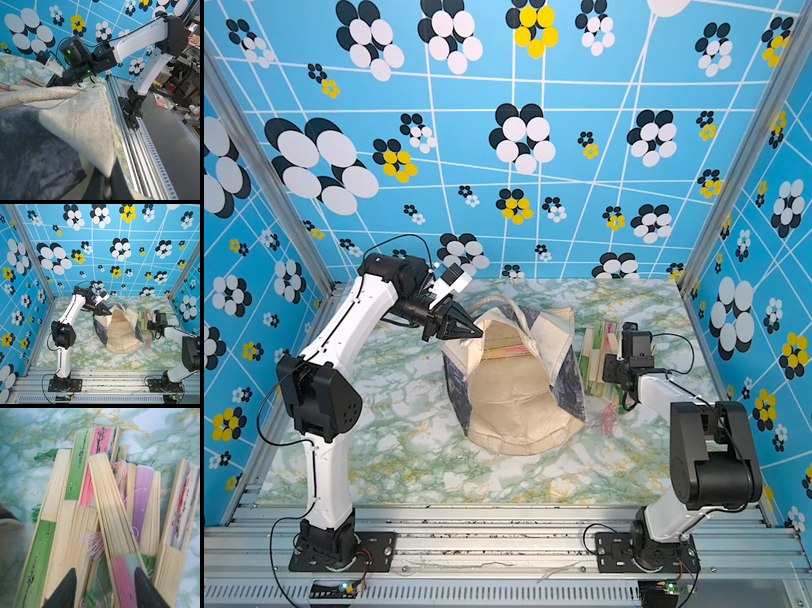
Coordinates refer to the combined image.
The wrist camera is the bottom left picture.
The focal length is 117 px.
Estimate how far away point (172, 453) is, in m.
0.177
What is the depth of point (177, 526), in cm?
14.0
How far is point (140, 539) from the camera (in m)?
0.140
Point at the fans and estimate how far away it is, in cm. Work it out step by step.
Pixel: (109, 507)
Edges: (102, 536), (132, 531)
Span in pixels = sqrt((132 - 102)^2 + (536 - 531)^2) = 30 px
Physical span ≈ 3.1 cm
Depth = focal length * physical span / span in pixels = 117 * 3.1 / 30 = 12.1 cm
